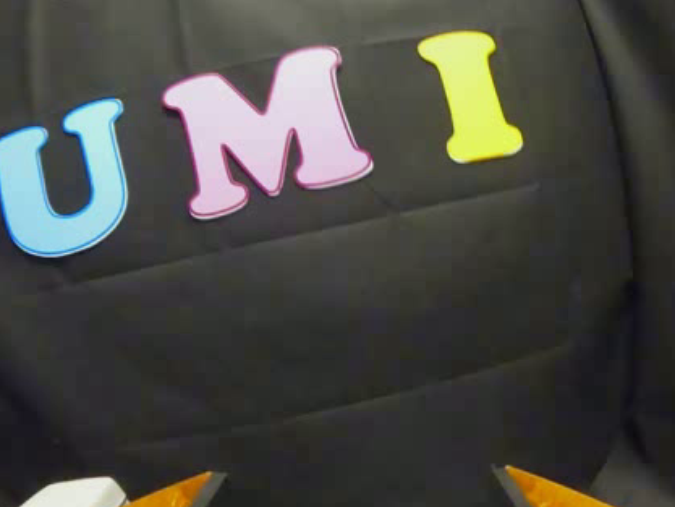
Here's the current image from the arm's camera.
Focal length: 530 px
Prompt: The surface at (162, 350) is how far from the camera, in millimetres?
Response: 915mm

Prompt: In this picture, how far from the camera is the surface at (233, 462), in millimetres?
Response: 929mm

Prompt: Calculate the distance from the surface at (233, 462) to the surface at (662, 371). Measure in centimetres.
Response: 90.7cm

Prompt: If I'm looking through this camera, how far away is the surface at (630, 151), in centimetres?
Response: 93.1cm

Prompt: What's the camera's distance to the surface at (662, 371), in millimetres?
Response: 952mm

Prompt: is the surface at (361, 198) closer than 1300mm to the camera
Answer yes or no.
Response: yes

